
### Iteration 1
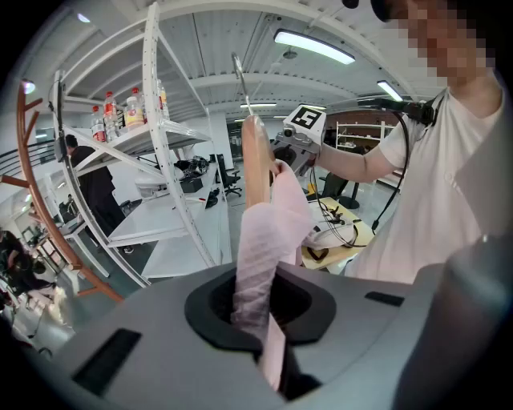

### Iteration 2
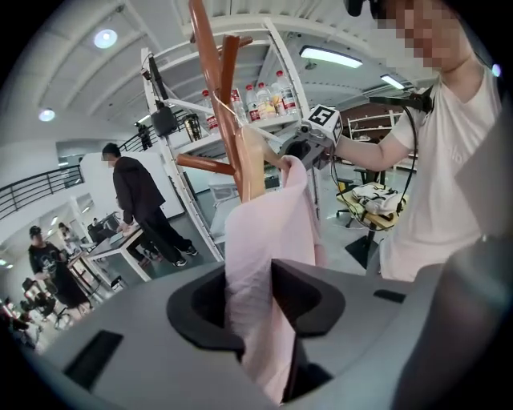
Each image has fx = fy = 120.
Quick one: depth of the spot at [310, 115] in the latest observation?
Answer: 249 mm
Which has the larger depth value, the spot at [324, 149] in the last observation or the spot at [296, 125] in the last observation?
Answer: The spot at [296, 125] in the last observation
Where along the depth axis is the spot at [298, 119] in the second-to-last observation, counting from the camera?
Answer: 221 mm
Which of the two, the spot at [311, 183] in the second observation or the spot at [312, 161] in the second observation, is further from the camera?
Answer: The spot at [311, 183] in the second observation
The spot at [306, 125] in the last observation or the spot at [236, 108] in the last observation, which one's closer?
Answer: The spot at [306, 125] in the last observation
